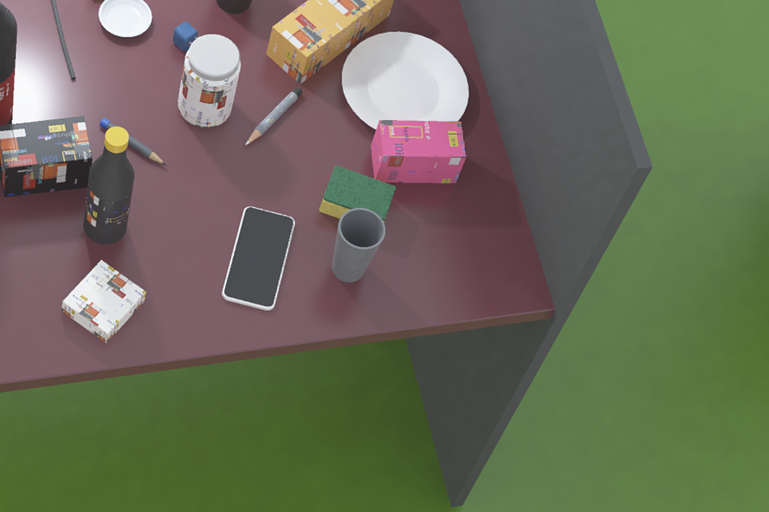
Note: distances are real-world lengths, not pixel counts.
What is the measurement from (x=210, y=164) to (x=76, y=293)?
0.985ft

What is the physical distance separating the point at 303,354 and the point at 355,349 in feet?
0.312

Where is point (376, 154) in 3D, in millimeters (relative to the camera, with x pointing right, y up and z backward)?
(-11, 147, -2949)

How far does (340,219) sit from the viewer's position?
2.790 metres

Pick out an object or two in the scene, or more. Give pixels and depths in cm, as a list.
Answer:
- box (103, 301): 275.6 cm
- cup (356, 243): 286.8 cm

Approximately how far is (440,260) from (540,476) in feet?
2.568

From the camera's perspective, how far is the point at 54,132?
281.4 cm

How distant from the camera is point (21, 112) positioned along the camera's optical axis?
9.554 ft

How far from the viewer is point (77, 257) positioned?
281.4cm

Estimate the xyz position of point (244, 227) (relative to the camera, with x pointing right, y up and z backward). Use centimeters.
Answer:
(-19.6, 4.0, -287.7)

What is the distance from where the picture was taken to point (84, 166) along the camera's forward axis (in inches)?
110.93

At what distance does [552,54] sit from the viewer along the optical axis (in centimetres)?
280.8

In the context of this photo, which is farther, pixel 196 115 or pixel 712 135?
pixel 712 135

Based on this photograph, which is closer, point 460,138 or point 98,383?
point 460,138

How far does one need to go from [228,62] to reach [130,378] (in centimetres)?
85.0

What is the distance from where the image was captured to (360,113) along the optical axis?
118.11 inches

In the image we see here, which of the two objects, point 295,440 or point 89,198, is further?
point 295,440

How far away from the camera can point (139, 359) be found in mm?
2755
